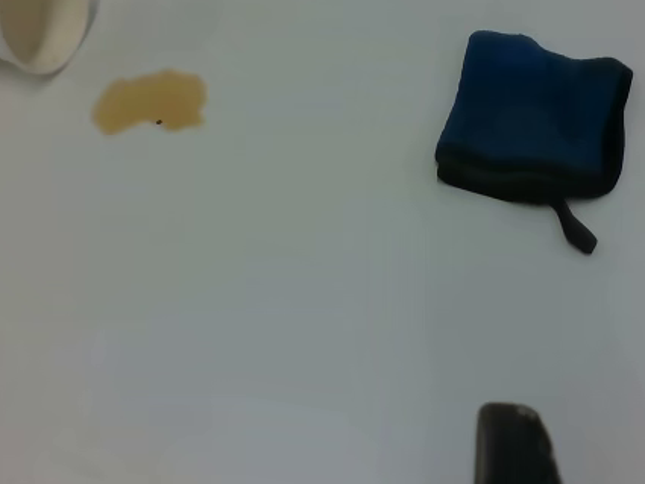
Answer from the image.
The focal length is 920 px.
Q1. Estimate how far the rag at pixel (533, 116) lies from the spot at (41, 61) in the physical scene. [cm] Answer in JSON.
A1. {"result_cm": 32.5}

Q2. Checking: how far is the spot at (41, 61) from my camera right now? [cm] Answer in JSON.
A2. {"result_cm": 62.1}

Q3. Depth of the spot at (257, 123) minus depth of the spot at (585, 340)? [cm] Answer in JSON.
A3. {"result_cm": 9.2}

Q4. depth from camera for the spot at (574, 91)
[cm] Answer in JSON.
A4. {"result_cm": 55.5}

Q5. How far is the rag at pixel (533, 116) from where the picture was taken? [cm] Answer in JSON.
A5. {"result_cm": 54.8}

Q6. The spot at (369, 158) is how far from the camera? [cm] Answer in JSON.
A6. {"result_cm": 56.3}

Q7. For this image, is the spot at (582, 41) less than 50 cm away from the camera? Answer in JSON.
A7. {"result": false}

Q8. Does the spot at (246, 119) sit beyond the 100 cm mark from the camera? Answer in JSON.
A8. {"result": false}

